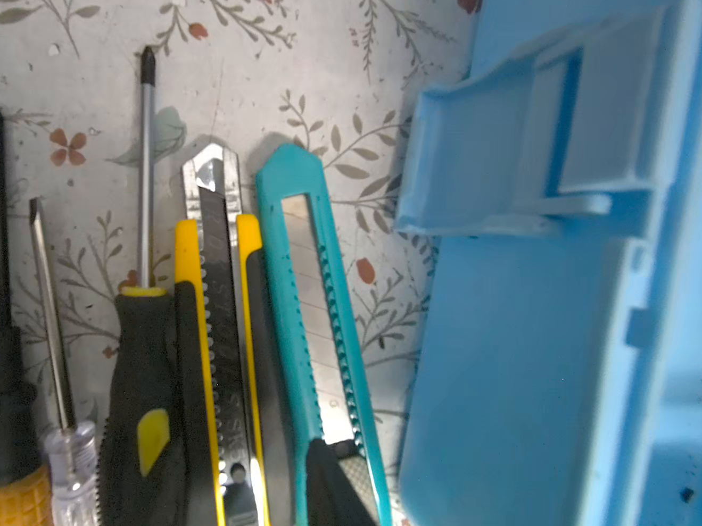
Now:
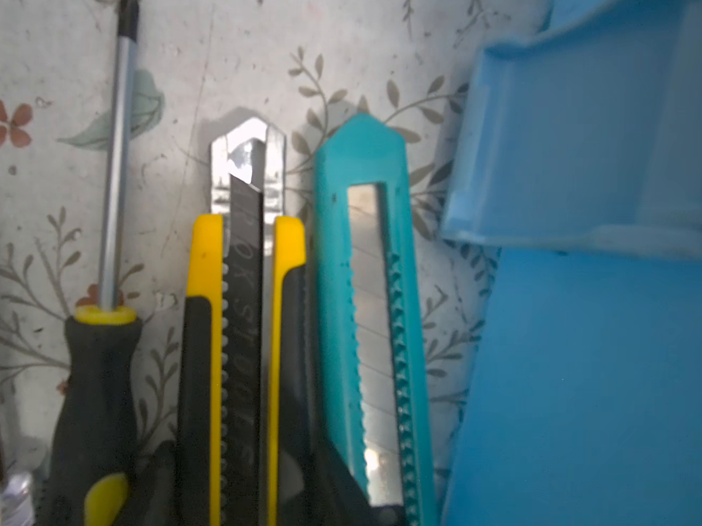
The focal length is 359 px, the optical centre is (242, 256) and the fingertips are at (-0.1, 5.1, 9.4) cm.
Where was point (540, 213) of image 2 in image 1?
[458, 208]
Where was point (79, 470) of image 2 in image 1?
[131, 407]
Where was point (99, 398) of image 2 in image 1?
[144, 352]
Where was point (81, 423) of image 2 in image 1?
[131, 371]
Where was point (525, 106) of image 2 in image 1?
[449, 133]
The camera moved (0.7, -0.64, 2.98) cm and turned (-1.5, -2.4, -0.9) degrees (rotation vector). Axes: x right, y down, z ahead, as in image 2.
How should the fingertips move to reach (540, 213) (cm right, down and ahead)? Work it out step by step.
Match in image 1: (458, 208)
Lens distortion: small
Corrected for the turn = (458, 208) rotated by (1.5, 2.4, 0.9) degrees = (481, 201)
Disparity in x = 481 - 540 = -59 px
Pixels from centre = 481 - 242 = 239 px
Depth = (focal length × move right - pixels from centre × move ahead) / disparity = (359 × 0.7 - 239 × 2.98) / (-59) = (251.3 - 712.22) / (-59) = -460.92 / (-59) = 7.8 cm
Right of the camera = (x - centre x) × depth / focal length = (540 - 242) × 7.8 / 359 = 6.5 cm
Down from the camera = (y - centre y) × depth / focal length = (213 - 256) × 7.8 / 359 = -0.9 cm
From the fingertips = (right, down, depth) - fingertips = (6.5, -0.9, 7.8) - (-0.1, 5.1, 9.4) = (6.6, -6.0, -1.6) cm
Between the fingers? no
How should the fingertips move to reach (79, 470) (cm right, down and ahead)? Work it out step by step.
Match in image 1: (131, 407)
Lens distortion: small
Corrected for the turn = (131, 407) rotated by (1.5, 2.4, 0.9) degrees = (146, 393)
Disparity in y = 393 - 470 = -77 px
Pixels from centre = 393 - 256 = 137 px
Depth = (focal length × move down - pixels from centre × move ahead) / disparity = (359 × (-0.64) - 137 × 2.98) / (-77) = (-229.76 - 408.26) / (-77) = -638.02 / (-77) = 8.3 cm
Right of the camera ≈ -3.8 cm
Down from the camera ≈ 4.6 cm
From the fingertips = (right, down, depth) - fingertips = (-3.8, 4.6, 8.3) - (-0.1, 5.1, 9.4) = (-3.7, -0.5, -1.1) cm
Between the fingers? maybe
